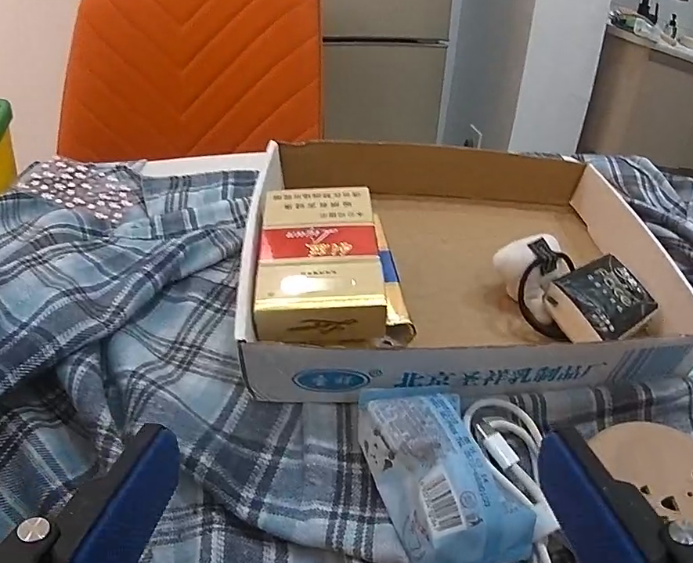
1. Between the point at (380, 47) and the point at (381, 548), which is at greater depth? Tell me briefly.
The point at (380, 47), I'd say.
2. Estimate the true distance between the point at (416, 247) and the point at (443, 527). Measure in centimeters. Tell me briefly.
Looks like 19.2 centimeters.
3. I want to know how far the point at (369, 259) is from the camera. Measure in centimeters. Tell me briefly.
Roughly 21.3 centimeters.
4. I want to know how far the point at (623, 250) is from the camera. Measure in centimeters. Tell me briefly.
Its depth is about 28.3 centimeters.
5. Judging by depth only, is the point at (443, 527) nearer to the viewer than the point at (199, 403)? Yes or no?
Yes.
